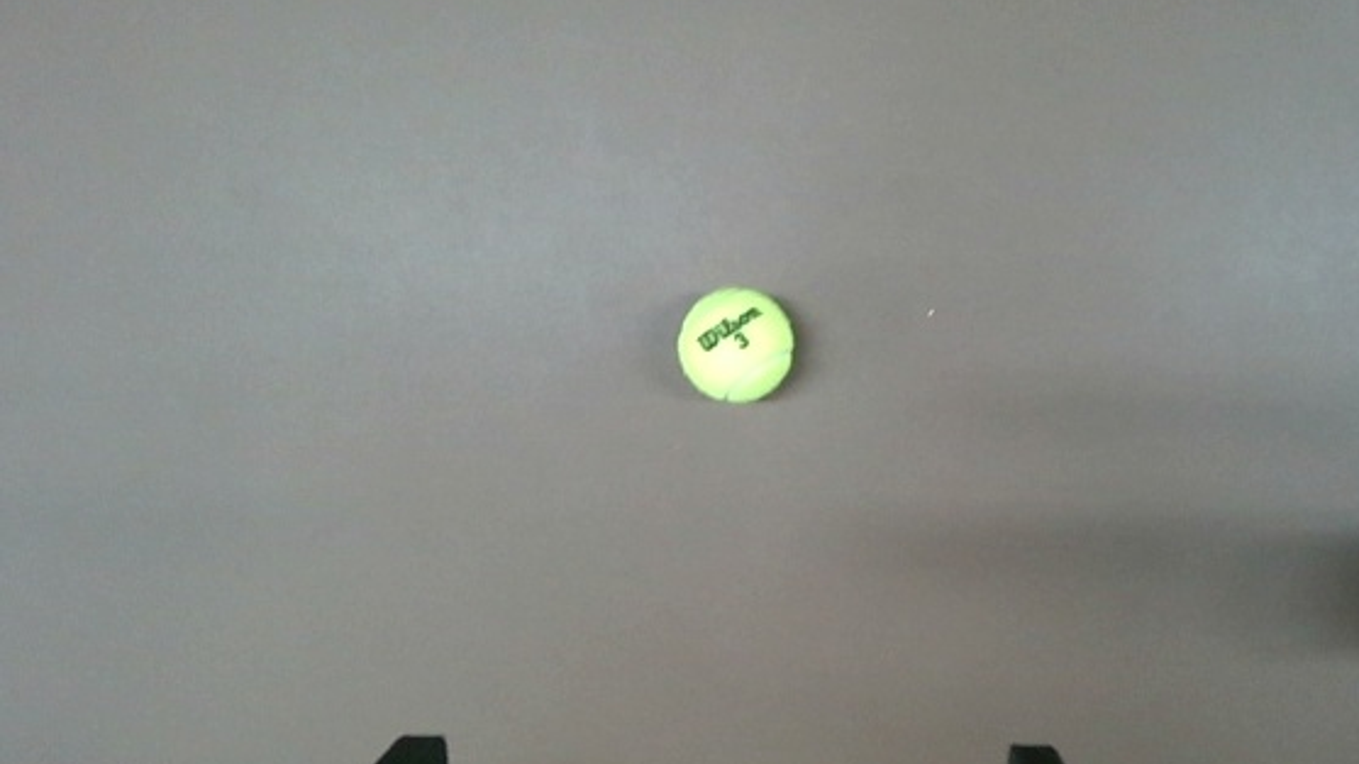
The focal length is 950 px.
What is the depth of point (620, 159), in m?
0.59
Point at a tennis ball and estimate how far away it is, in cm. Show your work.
Position in the image: (735, 342)
Opposite edges: (679, 345), (791, 345)
Size in the image = 791 − 679 = 112 px
True size ≈ 6.5 cm
Depth = focal length × true size / size in the image = 950 × 6.5 / 112 = 55.1 cm
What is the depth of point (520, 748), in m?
0.64
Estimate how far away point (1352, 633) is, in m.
0.61
